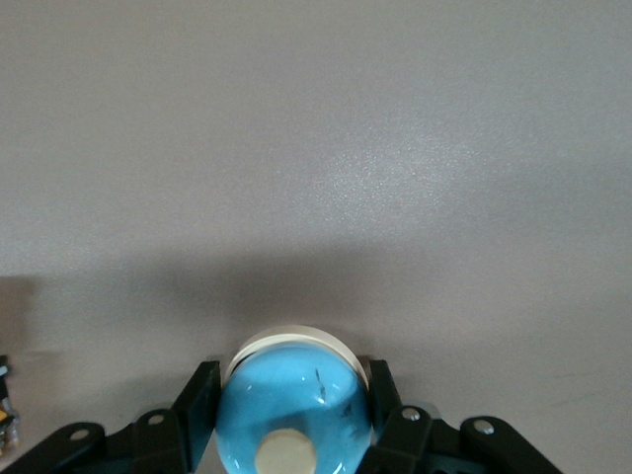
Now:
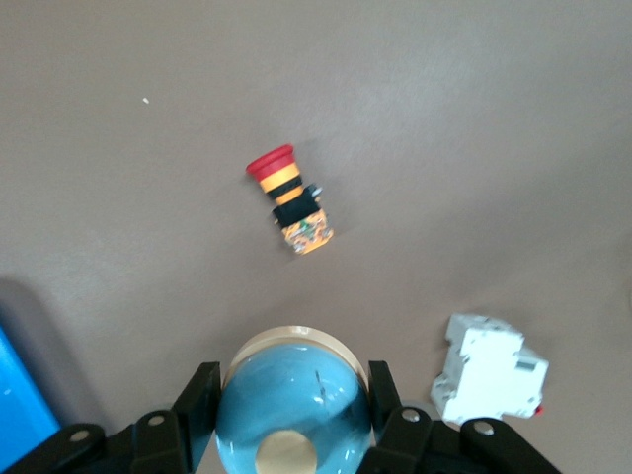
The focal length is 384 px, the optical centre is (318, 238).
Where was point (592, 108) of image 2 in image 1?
[527, 365]
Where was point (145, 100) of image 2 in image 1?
out of view
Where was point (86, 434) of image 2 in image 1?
on the gripper
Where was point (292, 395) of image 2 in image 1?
moved
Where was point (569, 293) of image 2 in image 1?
out of view
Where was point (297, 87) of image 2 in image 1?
[27, 181]
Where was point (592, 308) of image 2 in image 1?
out of view
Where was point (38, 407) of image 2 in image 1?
out of view
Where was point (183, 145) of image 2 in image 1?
out of view
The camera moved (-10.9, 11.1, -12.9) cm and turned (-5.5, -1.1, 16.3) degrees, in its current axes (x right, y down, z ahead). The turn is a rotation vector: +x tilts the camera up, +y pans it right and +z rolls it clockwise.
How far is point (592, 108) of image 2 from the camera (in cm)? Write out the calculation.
In image 1: (527, 365)
Lens distortion: small
Corrected for the turn = (527, 365) rotated by (5.5, 1.1, -16.3) degrees = (554, 263)
Shift in y = 263 − 108 = 155 px
Pixels from centre = 263 − 238 = 25 px
Depth = (focal length × move down − pixels from centre × move ahead) / shift = (384 × 11.1 − 25 × (-12.9)) / 155 = (4262.4 − (-322.5)) / 155 = 4584.9 / 155 = 29.6 cm
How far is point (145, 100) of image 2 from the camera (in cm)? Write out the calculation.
In image 1: out of view, so can't triangulate
Depth ≈ 29.3 cm
